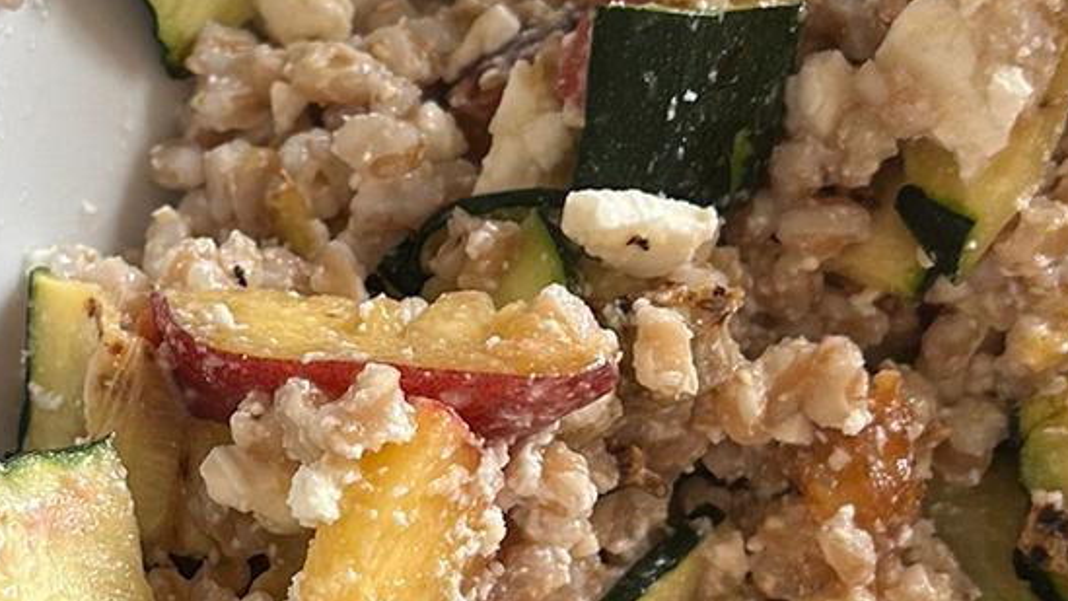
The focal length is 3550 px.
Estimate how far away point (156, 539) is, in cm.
37.5
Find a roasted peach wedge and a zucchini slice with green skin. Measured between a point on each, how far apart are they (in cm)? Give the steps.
Roasted peach wedge: at (397, 337), depth ≈ 36.5 cm
Zucchini slice with green skin: at (1039, 135), depth ≈ 37.6 cm
Offset across the image ≈ 7.2 cm
Depth offset = 37.6 - 36.5 = 1.1 cm
Distance = √(offset across the image² + depth offset²) = √(7.2² + 1.1²) = 7.3 cm
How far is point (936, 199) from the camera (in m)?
0.378
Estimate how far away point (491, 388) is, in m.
0.359
